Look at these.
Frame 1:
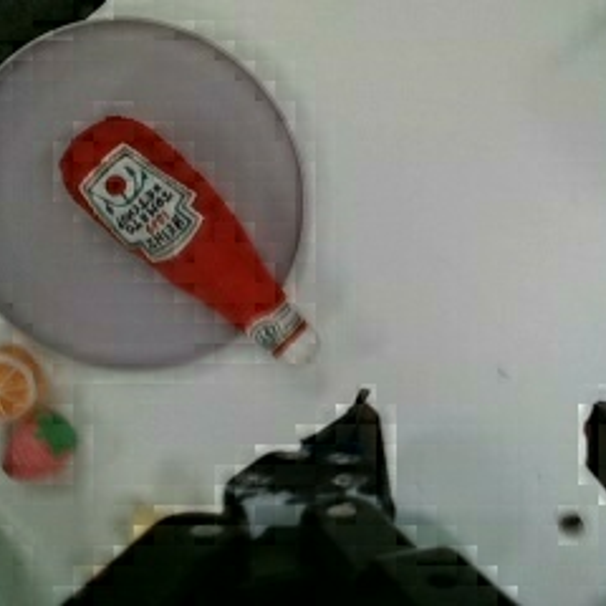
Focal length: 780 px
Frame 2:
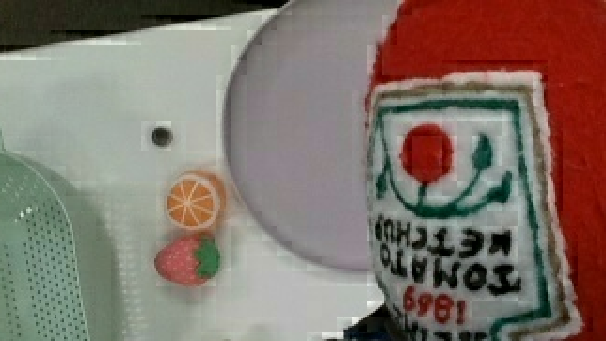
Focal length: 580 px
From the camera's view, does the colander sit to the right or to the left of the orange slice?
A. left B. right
A
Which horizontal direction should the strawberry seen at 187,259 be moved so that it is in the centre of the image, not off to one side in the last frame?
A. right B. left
A
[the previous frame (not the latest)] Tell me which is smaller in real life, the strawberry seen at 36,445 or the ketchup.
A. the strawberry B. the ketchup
A
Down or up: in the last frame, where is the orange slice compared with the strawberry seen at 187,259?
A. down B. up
B
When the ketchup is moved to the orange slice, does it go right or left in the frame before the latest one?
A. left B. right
A
